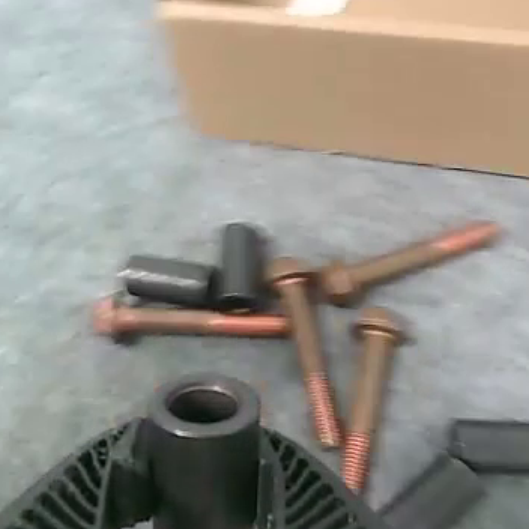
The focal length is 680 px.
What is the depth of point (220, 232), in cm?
29.0
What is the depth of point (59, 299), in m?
0.284
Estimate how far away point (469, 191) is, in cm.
28.6
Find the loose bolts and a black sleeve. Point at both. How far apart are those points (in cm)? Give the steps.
Loose bolts: pixel (307, 355), depth: about 25.0 cm
Black sleeve: pixel (203, 496), depth: about 11.8 cm
Offset across the image: about 3.7 cm
Depth offset = 25.0 - 11.8 = 13.2 cm
Total distance = sqrt(offset across the image^2 + depth offset^2) = sqrt(3.7^2 + 13.2^2) = 13.7 cm
